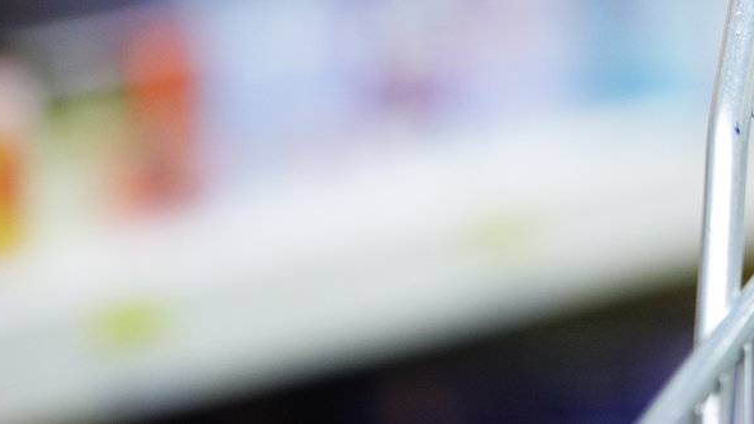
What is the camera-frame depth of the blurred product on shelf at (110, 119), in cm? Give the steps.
Edges: (100, 14), (135, 218)
Actual size across the line of sight ~ 8.7 cm
Size in the image = sqrt((135 - 100)**2 + (218 - 14)**2) = 207 px
Focal length ~ 5070 px
Depth = focal length * actual size / size in the image = 5070 * 8.7 / 207 = 213.1 cm
